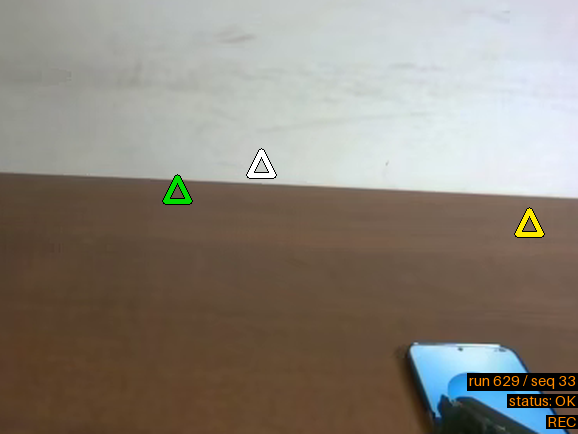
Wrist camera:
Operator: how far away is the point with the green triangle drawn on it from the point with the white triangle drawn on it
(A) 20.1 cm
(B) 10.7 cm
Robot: B
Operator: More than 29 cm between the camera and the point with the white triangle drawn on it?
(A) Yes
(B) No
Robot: A
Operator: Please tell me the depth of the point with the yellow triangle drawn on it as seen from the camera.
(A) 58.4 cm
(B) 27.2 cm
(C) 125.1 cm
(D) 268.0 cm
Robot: A
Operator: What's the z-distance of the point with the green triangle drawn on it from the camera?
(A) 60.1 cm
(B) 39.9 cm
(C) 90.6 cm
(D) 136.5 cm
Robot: A
